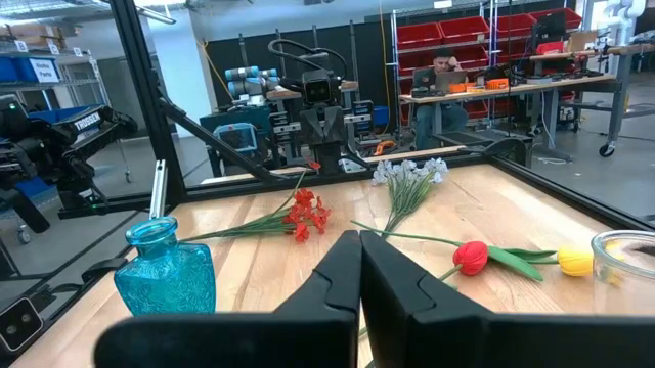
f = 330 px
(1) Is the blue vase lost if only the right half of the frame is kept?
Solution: Yes
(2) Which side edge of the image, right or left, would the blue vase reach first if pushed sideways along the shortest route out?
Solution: Left
